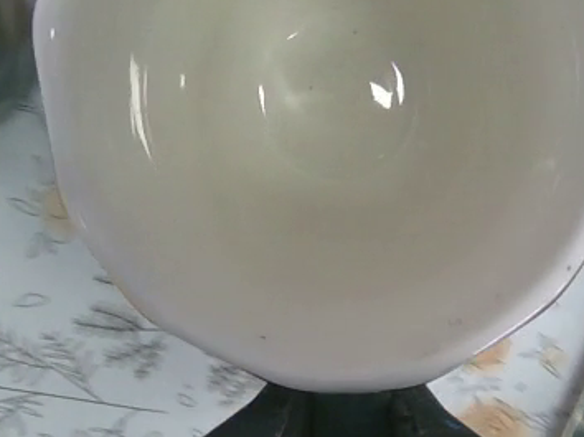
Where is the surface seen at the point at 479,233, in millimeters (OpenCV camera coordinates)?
(30, 2, 102)

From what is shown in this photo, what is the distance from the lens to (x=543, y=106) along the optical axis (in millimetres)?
99

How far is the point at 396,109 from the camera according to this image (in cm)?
11.8

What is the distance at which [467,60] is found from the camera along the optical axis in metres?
0.11

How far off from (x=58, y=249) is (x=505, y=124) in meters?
0.19

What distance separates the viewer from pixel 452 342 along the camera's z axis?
0.314ft

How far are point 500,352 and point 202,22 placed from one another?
195 mm

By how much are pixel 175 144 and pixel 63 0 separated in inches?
1.03

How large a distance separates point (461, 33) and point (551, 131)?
0.02m

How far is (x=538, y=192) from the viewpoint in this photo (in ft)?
0.32

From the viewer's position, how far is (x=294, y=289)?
0.344 ft

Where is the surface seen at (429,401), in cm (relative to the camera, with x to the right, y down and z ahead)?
(2.3, 3.1, 10.6)

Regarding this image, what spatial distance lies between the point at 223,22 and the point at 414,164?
0.04 metres

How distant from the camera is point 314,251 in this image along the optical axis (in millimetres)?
110

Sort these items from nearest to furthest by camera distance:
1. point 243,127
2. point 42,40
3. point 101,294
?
point 42,40 → point 243,127 → point 101,294

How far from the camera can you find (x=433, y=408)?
103mm

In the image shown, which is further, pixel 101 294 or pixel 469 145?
pixel 101 294

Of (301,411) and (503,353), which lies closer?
(301,411)

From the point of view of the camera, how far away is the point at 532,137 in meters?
0.10

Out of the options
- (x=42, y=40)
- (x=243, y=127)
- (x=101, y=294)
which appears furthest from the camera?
(x=101, y=294)

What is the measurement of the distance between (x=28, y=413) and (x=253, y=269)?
192mm

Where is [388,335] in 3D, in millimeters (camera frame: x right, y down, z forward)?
(15, 18, 99)
